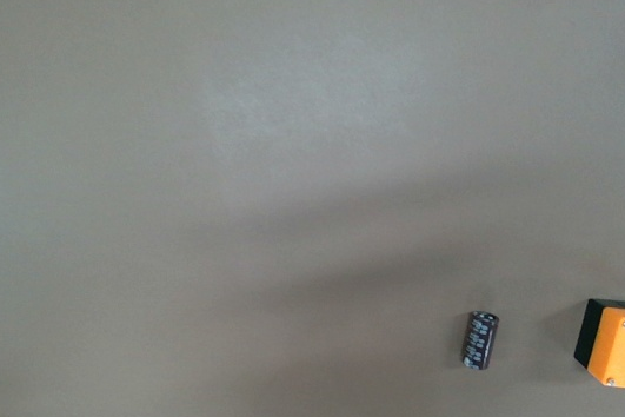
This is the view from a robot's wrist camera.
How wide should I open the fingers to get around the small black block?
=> 3.1cm.
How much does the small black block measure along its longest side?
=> 6.6cm.
